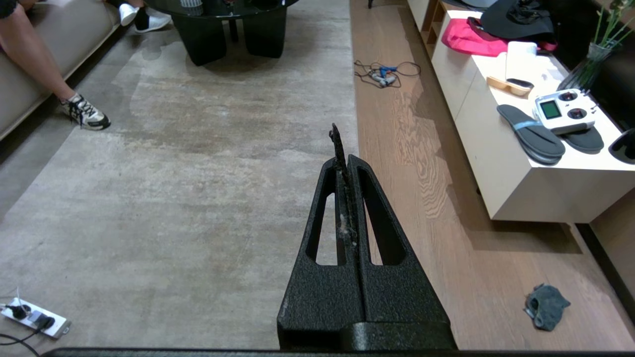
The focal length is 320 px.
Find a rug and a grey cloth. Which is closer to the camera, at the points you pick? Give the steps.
Rug: pixel (153, 224), depth ≈ 125.3 cm
Grey cloth: pixel (545, 303), depth ≈ 104.9 cm
Comparison: 104.9 < 125.3
Answer: grey cloth
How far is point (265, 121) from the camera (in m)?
1.665
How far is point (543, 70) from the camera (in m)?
1.321
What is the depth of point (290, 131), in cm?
162.2
